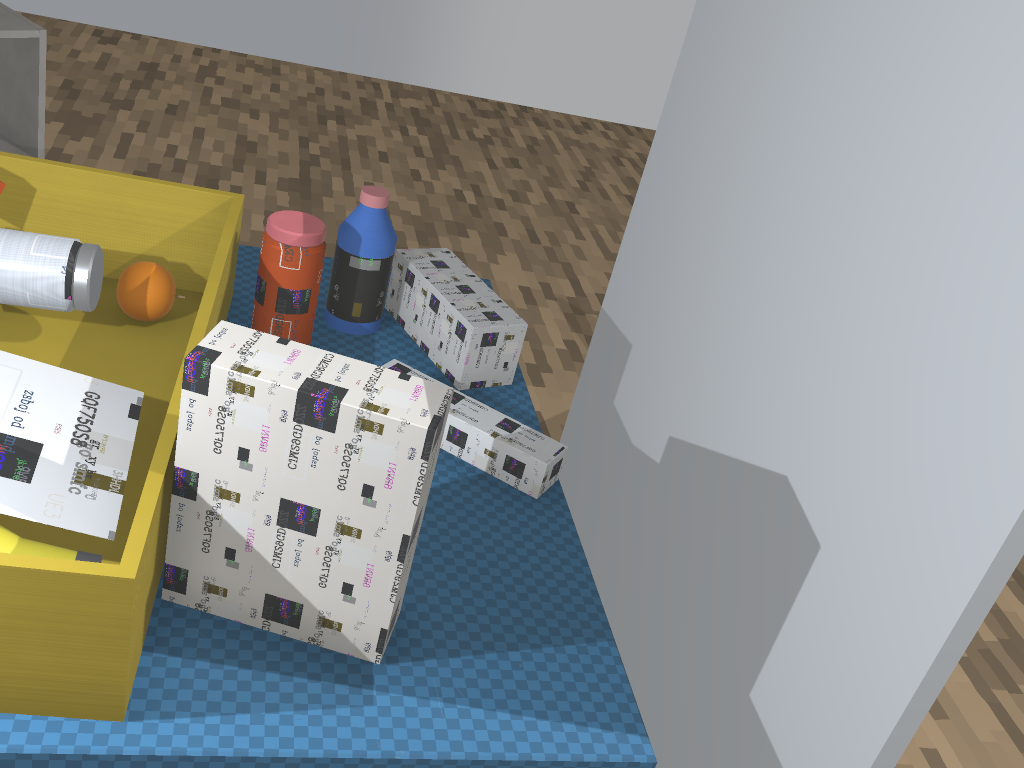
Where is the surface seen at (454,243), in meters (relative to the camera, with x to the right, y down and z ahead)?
(-0.203, -0.496, 3.770)

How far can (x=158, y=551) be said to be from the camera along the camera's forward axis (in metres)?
0.741

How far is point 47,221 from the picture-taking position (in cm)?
110.6

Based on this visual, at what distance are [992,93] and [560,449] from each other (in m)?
0.466

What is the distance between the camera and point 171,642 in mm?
739

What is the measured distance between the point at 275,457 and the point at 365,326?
0.488 meters

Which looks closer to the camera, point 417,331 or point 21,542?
point 21,542

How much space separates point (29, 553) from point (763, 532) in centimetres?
60.6

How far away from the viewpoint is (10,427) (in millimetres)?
800

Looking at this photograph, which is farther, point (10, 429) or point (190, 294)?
point (190, 294)

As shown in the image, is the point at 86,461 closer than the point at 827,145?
Yes

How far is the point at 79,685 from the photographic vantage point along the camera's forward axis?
0.654m

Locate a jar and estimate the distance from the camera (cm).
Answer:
(49,271), 94.1 cm

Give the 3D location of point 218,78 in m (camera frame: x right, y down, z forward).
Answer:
(-1.302, -1.355, 4.734)

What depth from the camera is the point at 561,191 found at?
14.819ft

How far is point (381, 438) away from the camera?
2.215 feet

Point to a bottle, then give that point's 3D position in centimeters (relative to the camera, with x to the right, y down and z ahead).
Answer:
(361, 266), at (-15.9, -12.4, 112.9)

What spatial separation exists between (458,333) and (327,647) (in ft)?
1.399

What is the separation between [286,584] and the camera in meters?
0.744
